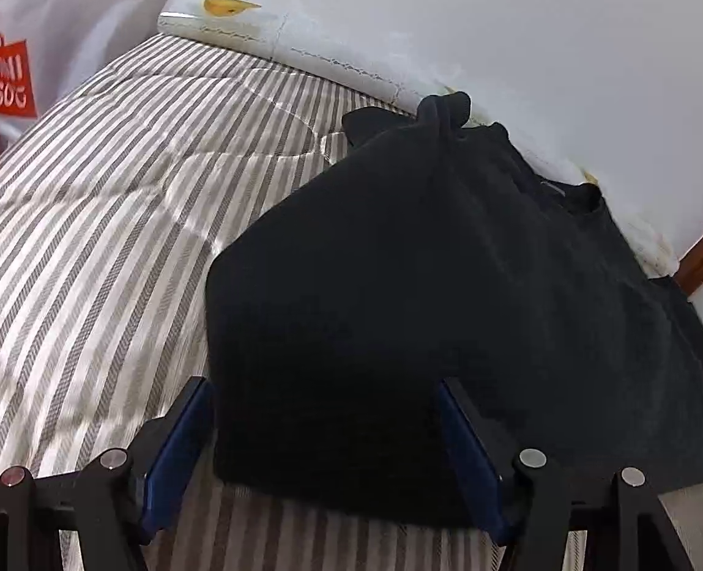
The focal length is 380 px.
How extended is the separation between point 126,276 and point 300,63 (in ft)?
0.876

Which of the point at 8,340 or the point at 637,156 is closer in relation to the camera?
the point at 8,340

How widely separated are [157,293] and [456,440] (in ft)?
0.378

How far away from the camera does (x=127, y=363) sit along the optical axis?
108 millimetres

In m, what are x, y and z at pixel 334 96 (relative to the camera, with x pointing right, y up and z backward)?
(-0.013, 0.166, -0.298)

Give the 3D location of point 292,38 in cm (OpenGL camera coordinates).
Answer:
(-5.0, 22.3, -28.2)

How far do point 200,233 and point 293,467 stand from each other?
0.105m

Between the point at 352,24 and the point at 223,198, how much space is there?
12.02 inches

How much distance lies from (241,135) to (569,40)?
424mm

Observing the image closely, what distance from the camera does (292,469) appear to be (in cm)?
10.3

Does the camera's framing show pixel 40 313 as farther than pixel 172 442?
Yes

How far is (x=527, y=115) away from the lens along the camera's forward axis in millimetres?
419

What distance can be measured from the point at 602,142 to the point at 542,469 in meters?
0.557

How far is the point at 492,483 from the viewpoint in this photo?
0.070 meters

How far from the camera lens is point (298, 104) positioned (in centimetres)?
26.3

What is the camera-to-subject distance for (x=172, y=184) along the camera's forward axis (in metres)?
0.163

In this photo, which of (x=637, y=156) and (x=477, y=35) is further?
(x=637, y=156)

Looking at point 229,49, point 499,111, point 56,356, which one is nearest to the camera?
point 56,356

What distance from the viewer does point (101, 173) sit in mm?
147

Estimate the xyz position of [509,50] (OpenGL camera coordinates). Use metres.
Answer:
(0.195, 0.280, -0.356)

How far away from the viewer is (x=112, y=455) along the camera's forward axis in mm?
66

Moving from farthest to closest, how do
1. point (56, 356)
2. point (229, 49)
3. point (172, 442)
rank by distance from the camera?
point (229, 49) > point (56, 356) > point (172, 442)

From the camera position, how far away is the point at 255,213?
17.5cm
